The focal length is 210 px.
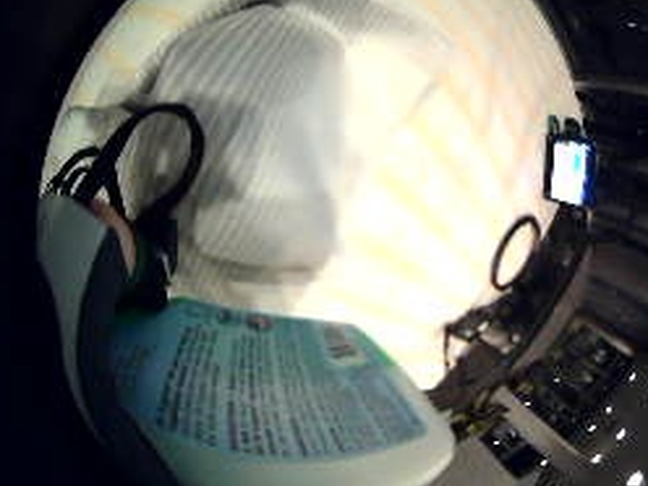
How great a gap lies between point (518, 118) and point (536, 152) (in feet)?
0.300

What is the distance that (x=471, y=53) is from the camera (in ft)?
0.486

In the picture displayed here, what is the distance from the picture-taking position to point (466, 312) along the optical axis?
0.972 feet

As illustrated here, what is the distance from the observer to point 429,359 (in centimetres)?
31.9

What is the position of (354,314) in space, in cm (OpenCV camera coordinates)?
(3.2, 8.4, 23.9)

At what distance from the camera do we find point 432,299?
0.263m

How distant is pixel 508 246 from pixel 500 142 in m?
0.179

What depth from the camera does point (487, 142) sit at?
0.645 feet

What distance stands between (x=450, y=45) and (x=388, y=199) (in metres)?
0.211

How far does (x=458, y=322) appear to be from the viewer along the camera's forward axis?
0.952 ft

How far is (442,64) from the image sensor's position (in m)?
0.153

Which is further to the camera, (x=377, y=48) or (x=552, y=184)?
(x=552, y=184)

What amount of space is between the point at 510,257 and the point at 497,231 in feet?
0.283

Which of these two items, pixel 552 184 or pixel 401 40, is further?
pixel 552 184

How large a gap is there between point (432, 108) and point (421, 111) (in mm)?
15

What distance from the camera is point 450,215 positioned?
0.222 meters

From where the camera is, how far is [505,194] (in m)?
0.230

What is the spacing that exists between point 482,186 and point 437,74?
0.156 m

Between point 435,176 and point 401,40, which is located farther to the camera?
point 435,176

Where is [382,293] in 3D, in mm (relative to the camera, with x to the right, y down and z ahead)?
(66, 60, 238)

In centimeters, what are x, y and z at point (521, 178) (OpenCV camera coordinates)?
(31.1, -9.9, 22.8)
